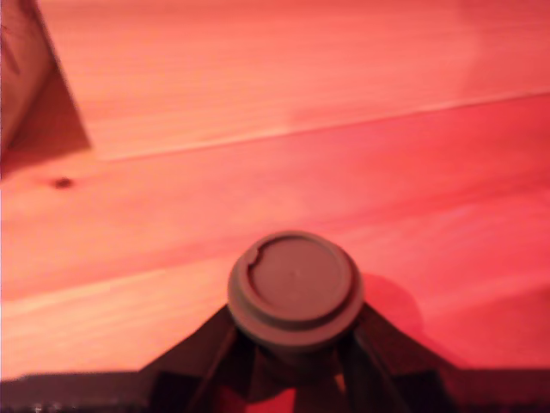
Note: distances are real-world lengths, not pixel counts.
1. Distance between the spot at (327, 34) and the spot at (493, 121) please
11.5 cm
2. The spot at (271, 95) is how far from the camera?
20.5 cm
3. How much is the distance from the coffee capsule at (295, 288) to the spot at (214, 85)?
13.3 cm
